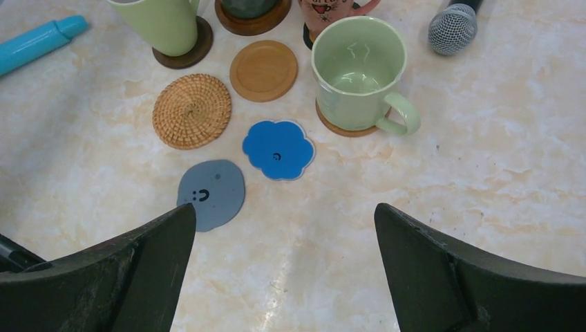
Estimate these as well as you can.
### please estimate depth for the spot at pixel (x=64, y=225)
about 14.6 in

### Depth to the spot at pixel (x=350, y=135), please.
about 13.8 in

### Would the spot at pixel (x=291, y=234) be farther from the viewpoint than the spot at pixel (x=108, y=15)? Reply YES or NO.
NO

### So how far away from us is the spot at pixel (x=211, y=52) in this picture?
about 16.3 in

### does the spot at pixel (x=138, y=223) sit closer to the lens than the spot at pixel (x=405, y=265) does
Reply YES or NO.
NO

